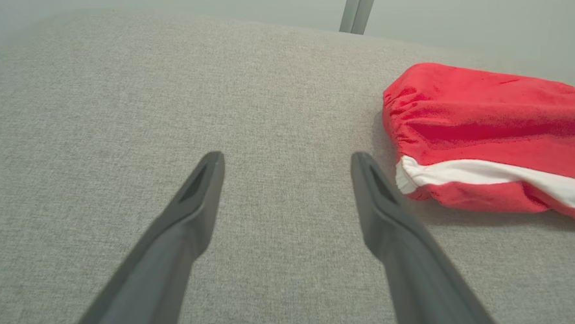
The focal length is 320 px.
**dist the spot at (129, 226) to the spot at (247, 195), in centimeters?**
7.8

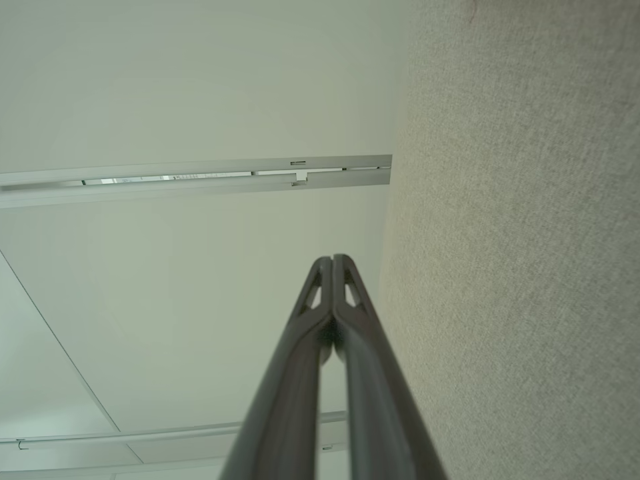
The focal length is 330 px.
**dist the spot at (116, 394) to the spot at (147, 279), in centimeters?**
48.8

